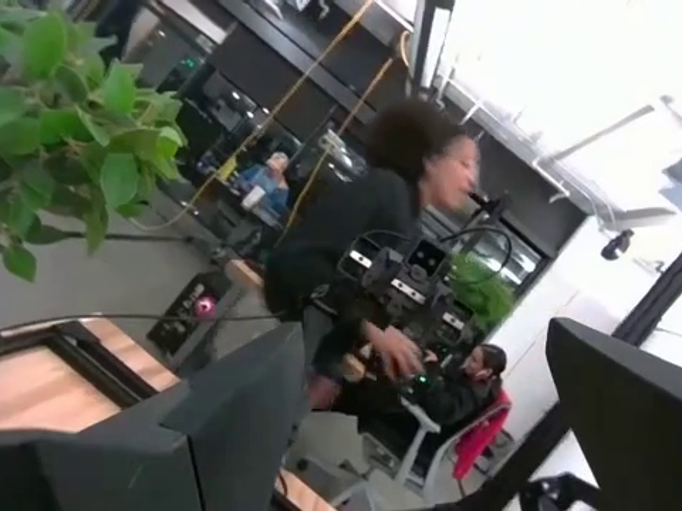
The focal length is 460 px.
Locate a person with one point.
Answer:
[345,216]

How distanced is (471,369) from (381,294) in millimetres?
1965

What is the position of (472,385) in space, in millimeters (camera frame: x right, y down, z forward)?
(684, 676, 2333)

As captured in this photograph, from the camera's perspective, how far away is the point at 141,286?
3324 mm

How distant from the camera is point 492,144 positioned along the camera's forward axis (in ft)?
15.318

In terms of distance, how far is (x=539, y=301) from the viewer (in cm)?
451.4

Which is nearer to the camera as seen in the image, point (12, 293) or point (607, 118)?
point (12, 293)

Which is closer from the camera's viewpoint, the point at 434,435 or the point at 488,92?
the point at 434,435

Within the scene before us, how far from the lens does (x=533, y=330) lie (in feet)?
14.527

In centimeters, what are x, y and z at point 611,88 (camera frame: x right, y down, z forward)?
(184.4, -114.0, 297.7)

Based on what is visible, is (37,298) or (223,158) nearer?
(37,298)

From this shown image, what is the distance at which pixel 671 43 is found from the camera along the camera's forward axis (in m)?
2.393

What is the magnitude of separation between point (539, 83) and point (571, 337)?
3.921m

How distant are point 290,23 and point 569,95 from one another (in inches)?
104.99

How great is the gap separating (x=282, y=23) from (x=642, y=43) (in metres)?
3.170

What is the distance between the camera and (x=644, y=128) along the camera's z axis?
3.023 m

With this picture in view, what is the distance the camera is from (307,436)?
114.78 inches

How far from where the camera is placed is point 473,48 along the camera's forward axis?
3.662 meters
